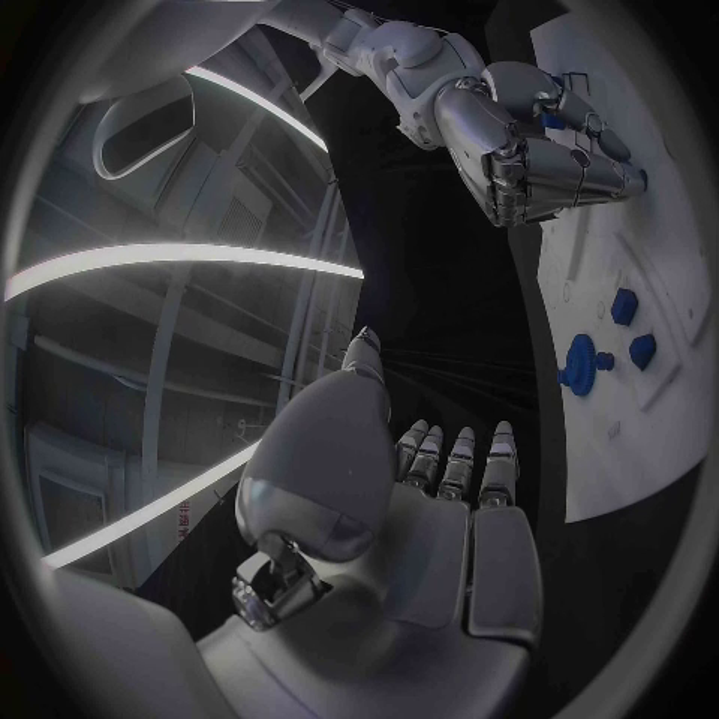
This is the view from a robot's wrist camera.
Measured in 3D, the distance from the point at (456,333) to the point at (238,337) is 212 centimeters.
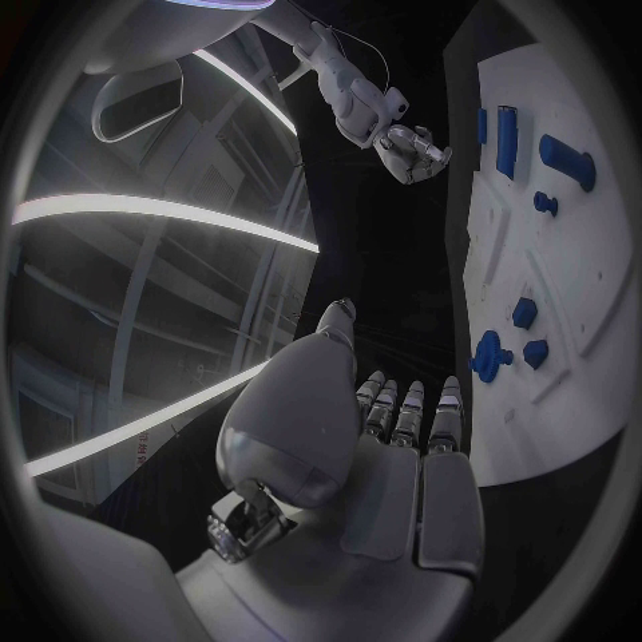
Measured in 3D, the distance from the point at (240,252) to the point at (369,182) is 185 centimeters.
